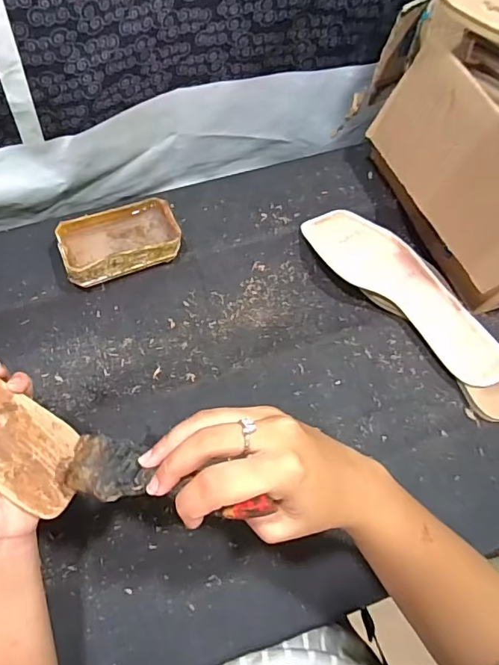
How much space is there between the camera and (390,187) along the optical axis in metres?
0.637

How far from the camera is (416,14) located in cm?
54.2

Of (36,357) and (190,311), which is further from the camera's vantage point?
(190,311)

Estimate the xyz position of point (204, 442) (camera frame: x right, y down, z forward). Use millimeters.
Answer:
(-28, 59, 266)

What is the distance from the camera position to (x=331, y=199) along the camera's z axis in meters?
0.614

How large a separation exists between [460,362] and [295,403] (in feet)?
0.570

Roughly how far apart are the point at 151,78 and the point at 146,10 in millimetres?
99

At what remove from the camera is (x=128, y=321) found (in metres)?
0.529

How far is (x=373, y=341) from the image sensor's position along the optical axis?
1.804ft

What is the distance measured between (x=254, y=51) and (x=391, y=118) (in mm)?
257

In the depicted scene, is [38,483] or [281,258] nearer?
[38,483]

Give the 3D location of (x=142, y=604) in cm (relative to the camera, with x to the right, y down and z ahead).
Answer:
(-9.5, 22.5, 40.9)

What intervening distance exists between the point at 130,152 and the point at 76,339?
1.280 ft

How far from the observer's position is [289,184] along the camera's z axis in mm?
617

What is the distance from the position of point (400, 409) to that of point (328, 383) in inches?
2.89

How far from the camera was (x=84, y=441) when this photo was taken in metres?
0.331

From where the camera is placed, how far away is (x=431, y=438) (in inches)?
20.38

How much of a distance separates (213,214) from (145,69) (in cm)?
24.4

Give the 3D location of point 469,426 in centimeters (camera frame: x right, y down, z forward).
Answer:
(20.6, 8.9, 52.9)

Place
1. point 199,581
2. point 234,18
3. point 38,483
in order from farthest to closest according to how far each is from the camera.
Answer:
1. point 234,18
2. point 199,581
3. point 38,483

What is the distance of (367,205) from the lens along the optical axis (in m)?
0.621

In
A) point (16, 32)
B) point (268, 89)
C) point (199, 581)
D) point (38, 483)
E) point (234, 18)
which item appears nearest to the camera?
point (38, 483)

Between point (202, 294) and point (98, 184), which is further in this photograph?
point (98, 184)
